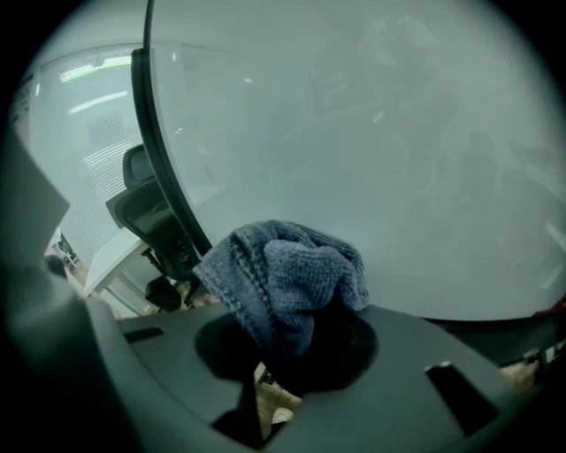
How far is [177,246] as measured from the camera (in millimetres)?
658

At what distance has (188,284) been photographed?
99.8cm

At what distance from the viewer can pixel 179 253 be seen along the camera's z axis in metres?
0.675

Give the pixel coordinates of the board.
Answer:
[371,125]

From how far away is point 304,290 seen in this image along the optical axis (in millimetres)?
66

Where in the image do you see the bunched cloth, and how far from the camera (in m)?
(283,284), 0.067 m

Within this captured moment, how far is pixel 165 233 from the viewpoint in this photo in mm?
578

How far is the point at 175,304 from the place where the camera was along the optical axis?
0.814m

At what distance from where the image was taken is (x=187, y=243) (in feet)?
2.265
